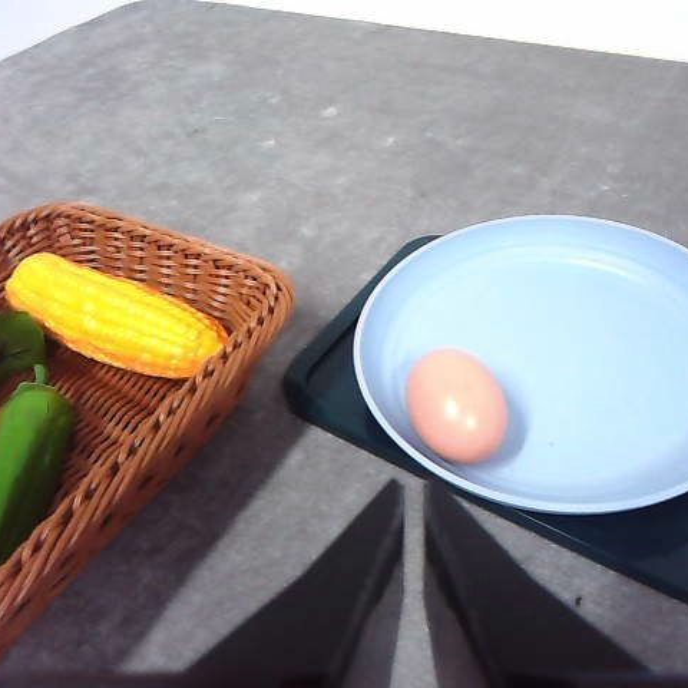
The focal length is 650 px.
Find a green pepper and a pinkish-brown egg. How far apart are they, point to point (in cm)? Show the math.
Green pepper: at (17, 480), depth ≈ 26.8 cm
Pinkish-brown egg: at (453, 397), depth ≈ 28.4 cm
Gap across the image ≈ 18.3 cm
Depth gap = 28.4 - 26.8 = 1.6 cm
Straight-line distance = √(gap across the image² + depth gap²) = √(18.3² + 1.6²) = 18.4 cm
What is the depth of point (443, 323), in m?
0.36
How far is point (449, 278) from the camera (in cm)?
38.1
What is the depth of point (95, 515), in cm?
23.9
